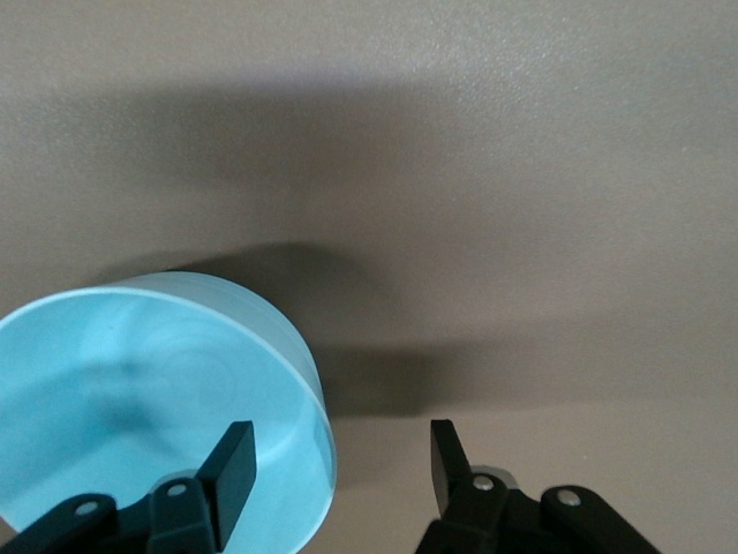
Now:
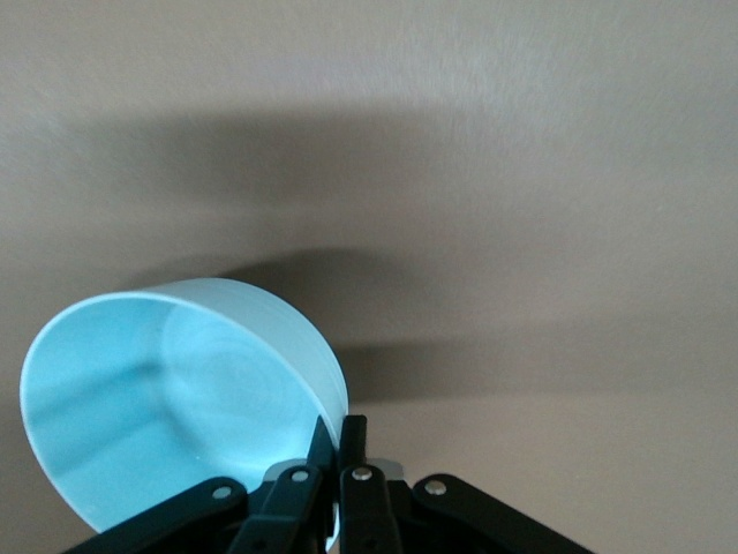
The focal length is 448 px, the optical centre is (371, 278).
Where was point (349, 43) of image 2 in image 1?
out of view
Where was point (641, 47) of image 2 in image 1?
out of view
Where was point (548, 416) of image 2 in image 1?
[555, 390]
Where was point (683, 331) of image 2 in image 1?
[711, 292]
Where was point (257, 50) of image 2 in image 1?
out of view
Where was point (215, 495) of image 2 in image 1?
on the gripper
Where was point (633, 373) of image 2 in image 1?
[653, 341]
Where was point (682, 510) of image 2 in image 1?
[702, 491]
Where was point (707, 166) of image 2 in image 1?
out of view
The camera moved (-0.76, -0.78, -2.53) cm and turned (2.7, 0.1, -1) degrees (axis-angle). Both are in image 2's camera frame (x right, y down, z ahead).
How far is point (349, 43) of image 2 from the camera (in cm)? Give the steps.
Same point in image 1: out of view, so can't triangulate
Depth ~ 15.8 cm
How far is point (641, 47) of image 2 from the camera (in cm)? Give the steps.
Same point in image 1: out of view, so can't triangulate
Depth ~ 15.6 cm
